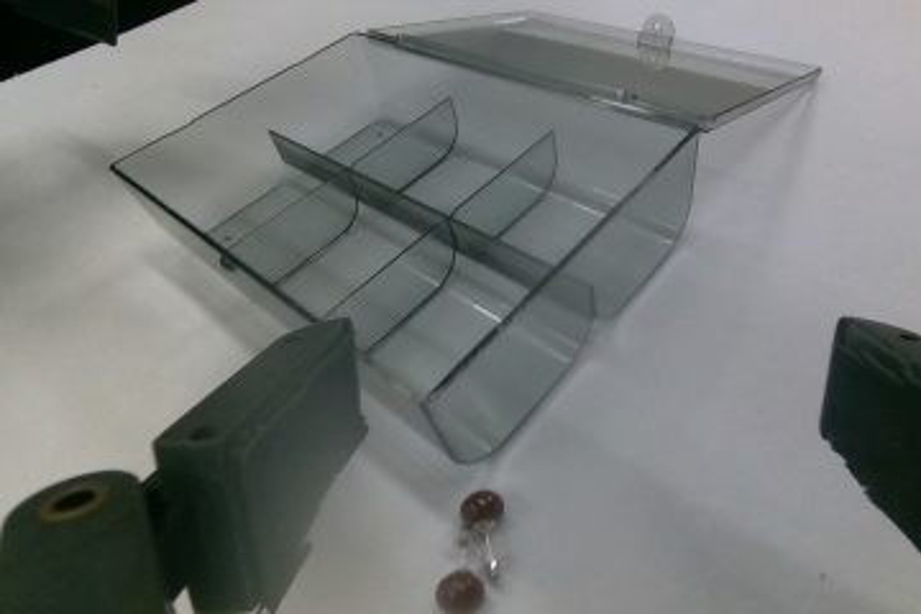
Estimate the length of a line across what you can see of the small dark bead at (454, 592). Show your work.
Physical size ≈ 1.1 cm
Opposite edges: (436, 592), (482, 592)
Size in the image = 482 - 436 = 46 px
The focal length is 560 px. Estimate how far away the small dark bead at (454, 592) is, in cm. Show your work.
Distance from the camera = focal length × physical size / size in the image = 560 × 1.1 / 46 = 13.4 cm
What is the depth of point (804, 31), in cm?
29.1
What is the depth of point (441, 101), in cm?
25.7
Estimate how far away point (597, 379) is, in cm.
17.1
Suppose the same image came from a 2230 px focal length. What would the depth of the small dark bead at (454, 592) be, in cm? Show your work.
Distance from the camera = focal length × physical size / size in the image = 2230 × 1.1 / 46 = 53.3 cm
